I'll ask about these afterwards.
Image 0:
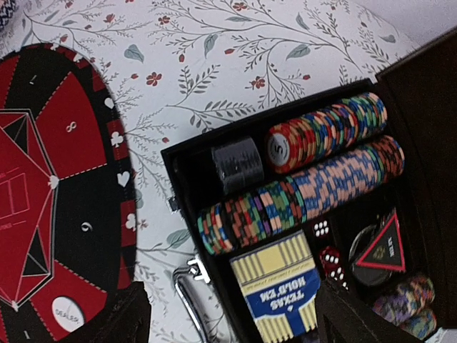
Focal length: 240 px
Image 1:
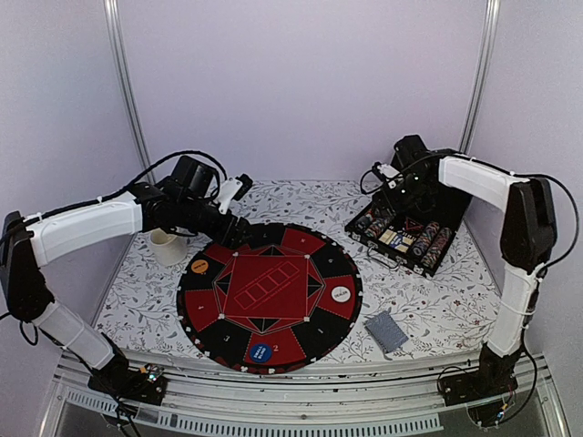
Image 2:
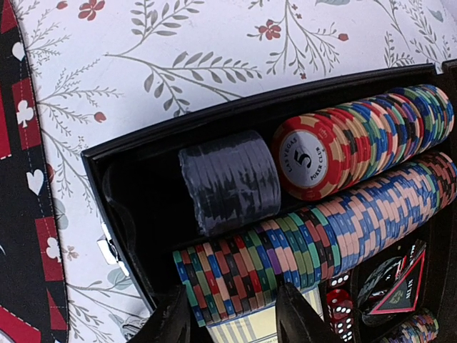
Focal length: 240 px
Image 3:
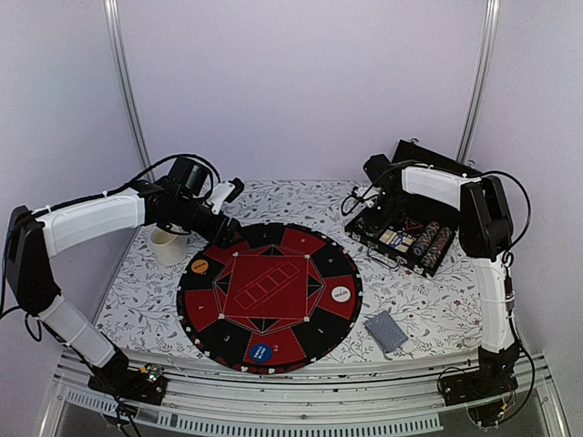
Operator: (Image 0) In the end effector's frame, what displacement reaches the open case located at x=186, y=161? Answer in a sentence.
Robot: The end effector reaches the open case located at x=186, y=161 with its fingertips after moving 0.036 meters to the left, 0.009 meters up and 0.121 meters forward.
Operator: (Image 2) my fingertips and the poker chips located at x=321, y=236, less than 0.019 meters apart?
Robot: No
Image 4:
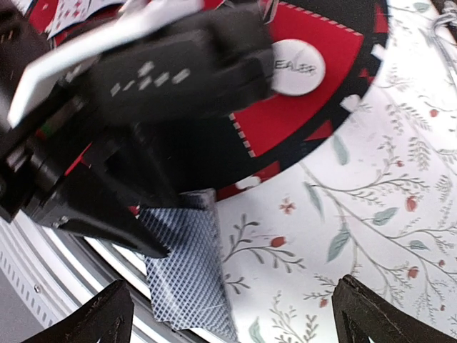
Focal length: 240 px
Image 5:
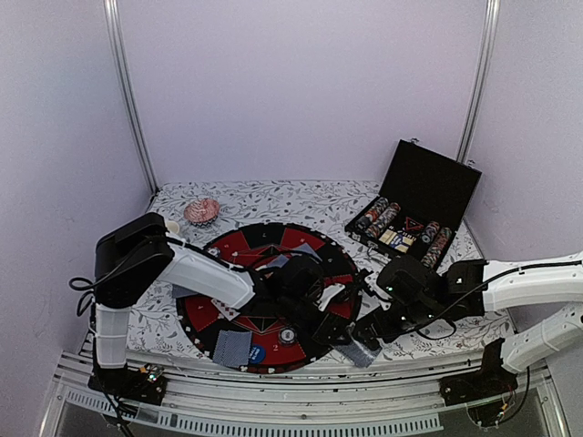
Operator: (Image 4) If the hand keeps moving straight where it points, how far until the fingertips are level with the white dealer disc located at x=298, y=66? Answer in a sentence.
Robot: Looking down the gripper's axis, the fingertips are behind the white dealer disc located at x=298, y=66 by 0.118 meters.
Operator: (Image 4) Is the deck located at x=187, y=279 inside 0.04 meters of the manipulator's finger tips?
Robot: No
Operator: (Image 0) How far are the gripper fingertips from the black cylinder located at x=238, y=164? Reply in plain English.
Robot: Distance from the fingertips to the black cylinder located at x=238, y=164: 0.103 meters.
